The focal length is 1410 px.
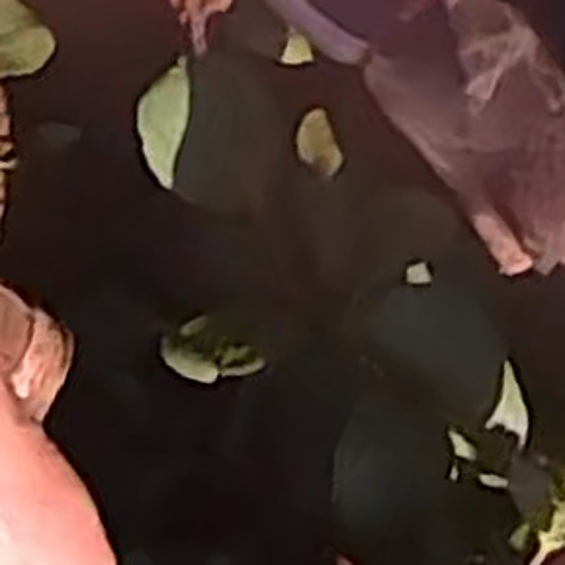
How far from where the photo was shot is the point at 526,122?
1.456 feet

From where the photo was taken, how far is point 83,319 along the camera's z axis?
22.79 inches

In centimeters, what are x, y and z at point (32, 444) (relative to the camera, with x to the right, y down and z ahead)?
(-6.0, 3.9, 33.5)

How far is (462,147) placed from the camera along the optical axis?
1.474ft

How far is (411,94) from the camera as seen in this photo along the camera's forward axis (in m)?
0.456

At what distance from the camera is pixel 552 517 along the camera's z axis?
414mm

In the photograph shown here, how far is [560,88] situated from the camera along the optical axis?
1.464 ft

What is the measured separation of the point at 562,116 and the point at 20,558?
21.9cm

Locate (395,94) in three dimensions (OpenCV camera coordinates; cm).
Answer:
(3.6, -6.0, 46.0)

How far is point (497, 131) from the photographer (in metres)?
0.444

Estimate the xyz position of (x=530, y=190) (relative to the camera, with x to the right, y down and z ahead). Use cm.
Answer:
(7.5, -2.8, 43.5)

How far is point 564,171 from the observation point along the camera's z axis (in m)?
0.436

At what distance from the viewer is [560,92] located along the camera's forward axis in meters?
0.446
